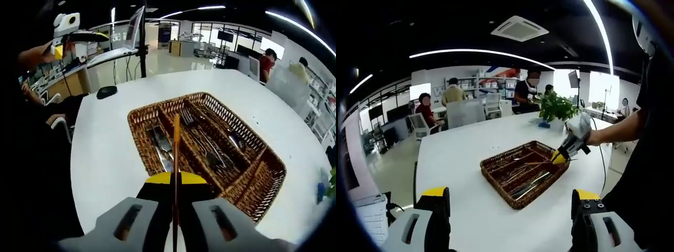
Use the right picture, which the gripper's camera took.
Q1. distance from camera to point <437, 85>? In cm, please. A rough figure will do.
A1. Approximately 349 centimeters.

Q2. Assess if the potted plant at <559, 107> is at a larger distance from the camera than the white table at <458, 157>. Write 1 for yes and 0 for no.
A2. 1

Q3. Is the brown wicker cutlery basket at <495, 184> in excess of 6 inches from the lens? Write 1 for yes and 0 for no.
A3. 1

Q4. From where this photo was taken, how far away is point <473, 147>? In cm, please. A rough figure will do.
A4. Roughly 60 centimeters from the viewpoint.

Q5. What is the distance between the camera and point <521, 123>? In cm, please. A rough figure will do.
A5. Roughly 104 centimeters from the viewpoint.

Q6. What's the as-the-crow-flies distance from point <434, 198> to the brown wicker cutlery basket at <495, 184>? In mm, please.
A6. It's about 299 millimeters.

